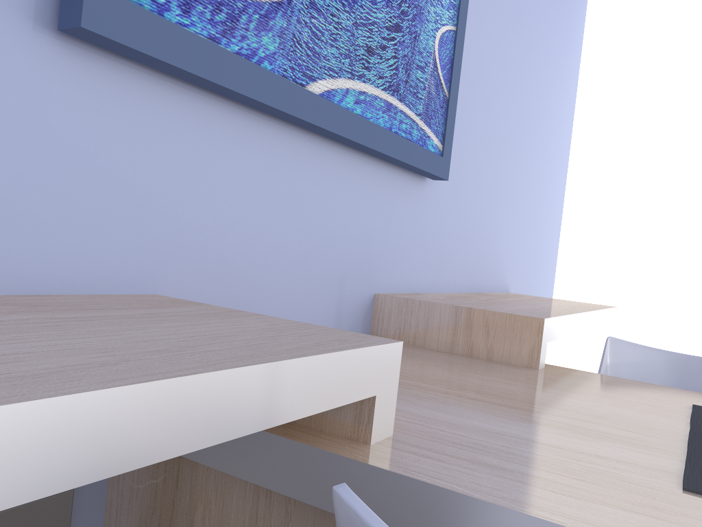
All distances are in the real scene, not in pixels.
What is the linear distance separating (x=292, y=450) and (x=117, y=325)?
0.81 feet

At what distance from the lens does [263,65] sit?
1081 millimetres

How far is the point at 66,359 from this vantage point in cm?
47

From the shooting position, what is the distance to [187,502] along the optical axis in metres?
0.88

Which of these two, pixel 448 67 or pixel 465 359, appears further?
pixel 448 67

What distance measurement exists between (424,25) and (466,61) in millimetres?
498

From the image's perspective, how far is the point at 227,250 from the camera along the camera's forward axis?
1.15 meters

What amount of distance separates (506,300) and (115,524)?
1.48 meters

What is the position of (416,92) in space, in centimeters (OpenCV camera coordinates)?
(17, -45, 161)

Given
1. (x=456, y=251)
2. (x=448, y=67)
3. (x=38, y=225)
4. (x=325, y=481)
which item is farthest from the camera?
(x=456, y=251)

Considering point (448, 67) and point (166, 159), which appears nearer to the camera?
point (166, 159)

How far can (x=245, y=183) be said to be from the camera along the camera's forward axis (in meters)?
1.18

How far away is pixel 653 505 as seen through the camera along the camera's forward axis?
637 mm

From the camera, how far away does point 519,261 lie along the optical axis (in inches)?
113

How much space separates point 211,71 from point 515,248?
2082mm

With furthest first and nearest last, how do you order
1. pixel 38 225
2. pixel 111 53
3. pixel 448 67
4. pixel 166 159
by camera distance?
pixel 448 67
pixel 166 159
pixel 111 53
pixel 38 225

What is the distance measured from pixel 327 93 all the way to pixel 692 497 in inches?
37.3

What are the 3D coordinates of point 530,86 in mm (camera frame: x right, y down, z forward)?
(801, -789, 2717)

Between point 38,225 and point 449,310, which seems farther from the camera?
point 449,310

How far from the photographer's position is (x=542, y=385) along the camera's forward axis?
1.24 metres

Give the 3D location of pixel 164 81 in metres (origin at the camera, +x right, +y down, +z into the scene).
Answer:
(-0.30, -0.29, 0.98)

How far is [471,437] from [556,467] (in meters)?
0.12

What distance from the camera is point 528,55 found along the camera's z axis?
264cm
